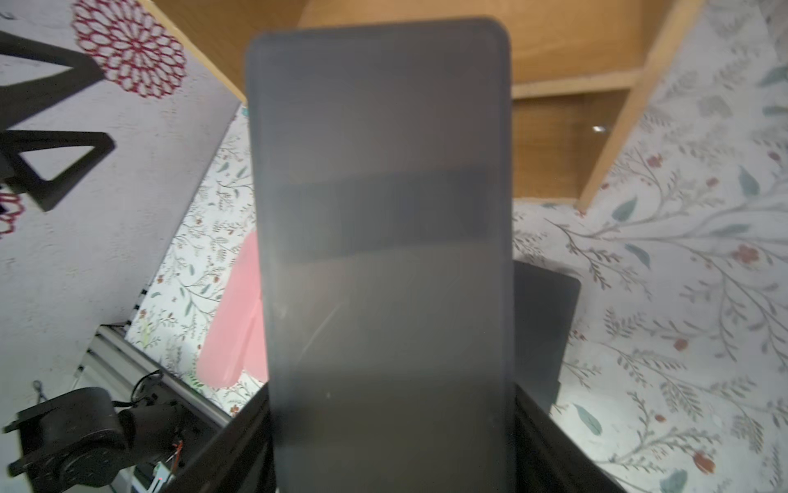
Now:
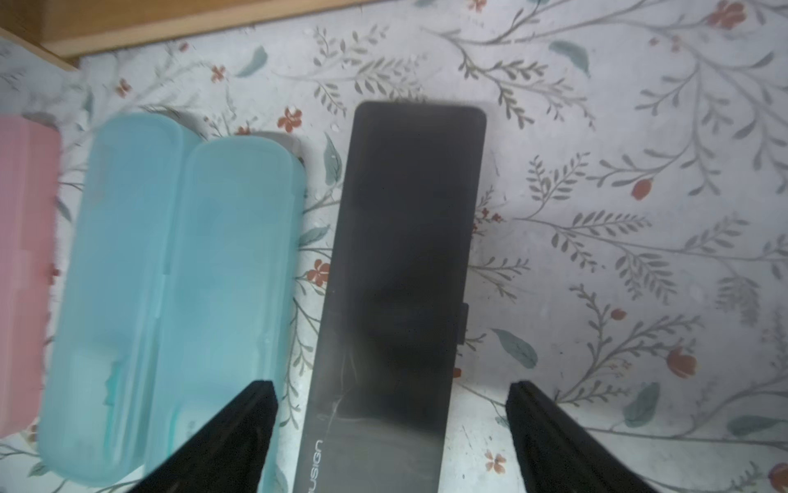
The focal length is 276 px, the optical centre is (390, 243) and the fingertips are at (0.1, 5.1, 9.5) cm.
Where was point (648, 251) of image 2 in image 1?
[683, 384]
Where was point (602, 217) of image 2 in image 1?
[652, 355]
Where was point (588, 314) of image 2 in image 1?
[639, 412]
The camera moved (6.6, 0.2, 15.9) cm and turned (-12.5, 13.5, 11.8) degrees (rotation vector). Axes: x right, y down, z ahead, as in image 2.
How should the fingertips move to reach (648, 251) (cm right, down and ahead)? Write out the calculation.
Same point in image 1: (683, 384)
Lens distortion: small
With the camera's turn undone = (683, 384) rotated by (12.5, -13.5, -11.8) degrees = (571, 256)
Parallax in x = 571 - 648 = -77 px
Pixels from centre = 571 - 390 = 181 px
Depth = (focal length * move right - pixels from centre * move ahead) / parallax = (276 * 6.6 - 181 * 15.9) / (-77) = (1821.6 - 2877.9) / (-77) = -1056.3 / (-77) = 13.7 cm
Right of the camera = (x - centre x) * depth / focal length = (648 - 390) * 13.7 / 276 = 12.8 cm
Down from the camera = (y - centre y) * depth / focal length = (251 - 243) * 13.7 / 276 = 0.4 cm
From the fingertips = (right, down, depth) - fingertips = (12.8, 0.4, 13.7) - (0.1, 5.1, 9.5) = (12.7, -4.7, 4.2) cm
Between the fingers? no
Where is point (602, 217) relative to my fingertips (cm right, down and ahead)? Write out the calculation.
Same point in image 1: (652, 355)
Lens distortion: small
With the camera's turn undone = (652, 355) rotated by (12.5, -13.5, -11.8) degrees = (550, 239)
Parallax in x = 550 - 602 = -52 px
Pixels from centre = 550 - 390 = 160 px
Depth = (focal length * move right - pixels from centre * move ahead) / parallax = (276 * 6.6 - 160 * 15.9) / (-52) = (1821.6 - 2544) / (-52) = -722.4 / (-52) = 13.9 cm
Right of the camera = (x - centre x) * depth / focal length = (602 - 390) * 13.9 / 276 = 10.7 cm
Down from the camera = (y - centre y) * depth / focal length = (217 - 243) * 13.9 / 276 = -1.3 cm
From the fingertips = (right, down, depth) - fingertips = (10.7, -1.3, 13.9) - (0.1, 5.1, 9.5) = (10.6, -6.4, 4.4) cm
Between the fingers? no
